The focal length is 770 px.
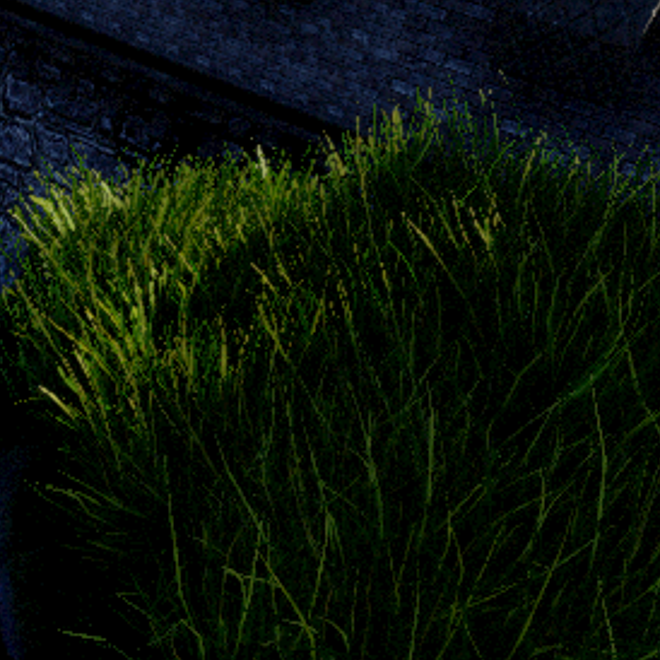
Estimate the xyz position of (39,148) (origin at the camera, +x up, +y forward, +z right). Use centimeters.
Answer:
(334, 1412, -543)

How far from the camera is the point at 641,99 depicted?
10.1 m

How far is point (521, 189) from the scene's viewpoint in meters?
3.94

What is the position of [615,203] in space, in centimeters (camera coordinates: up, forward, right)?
(56, 412, 130)

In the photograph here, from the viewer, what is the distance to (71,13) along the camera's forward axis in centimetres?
1250

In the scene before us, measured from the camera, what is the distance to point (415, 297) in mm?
3836

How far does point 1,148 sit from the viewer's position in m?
14.5

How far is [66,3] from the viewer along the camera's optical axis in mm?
12482

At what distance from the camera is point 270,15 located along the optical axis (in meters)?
11.3

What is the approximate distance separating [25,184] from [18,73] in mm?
1978

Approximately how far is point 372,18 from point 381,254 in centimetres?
774

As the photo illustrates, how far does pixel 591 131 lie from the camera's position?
33.9ft

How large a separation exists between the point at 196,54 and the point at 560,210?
9.09 m

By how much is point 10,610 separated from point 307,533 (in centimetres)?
133

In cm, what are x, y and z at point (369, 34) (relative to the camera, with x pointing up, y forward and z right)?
(375, 1094, 38)

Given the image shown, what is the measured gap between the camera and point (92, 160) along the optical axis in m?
13.8
